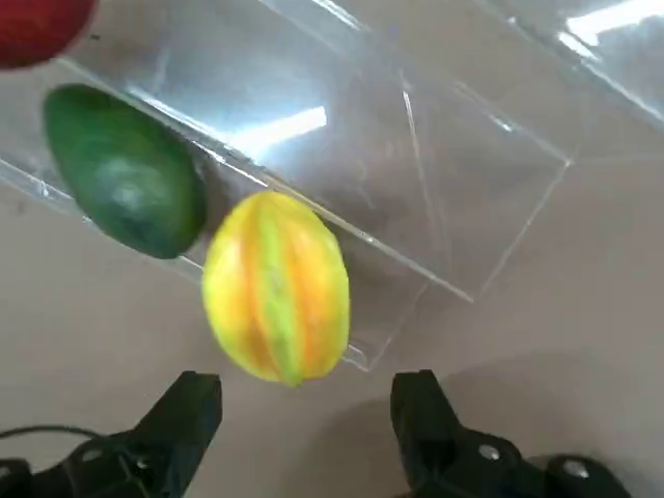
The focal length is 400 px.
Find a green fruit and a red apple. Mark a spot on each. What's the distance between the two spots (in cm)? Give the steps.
Green fruit: at (128, 171), depth: about 17.9 cm
Red apple: at (37, 28), depth: about 12.3 cm
Gap across the image: about 3.3 cm
Depth gap = 17.9 - 12.3 = 5.6 cm
Total distance = sqrt(gap across the image^2 + depth gap^2) = sqrt(3.3^2 + 5.6^2) = 6.5 cm
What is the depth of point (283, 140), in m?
0.257
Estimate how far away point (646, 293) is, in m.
0.294
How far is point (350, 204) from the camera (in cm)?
26.9
